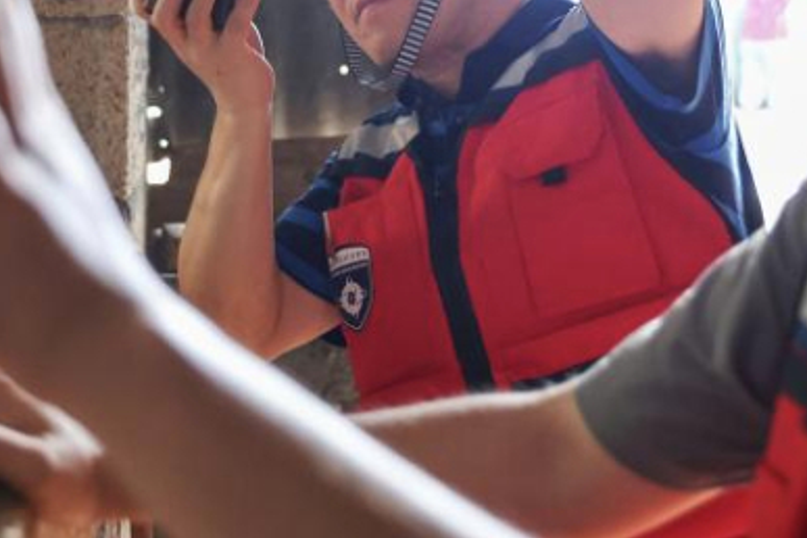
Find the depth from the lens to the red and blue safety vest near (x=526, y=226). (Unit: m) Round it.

1.6 metres

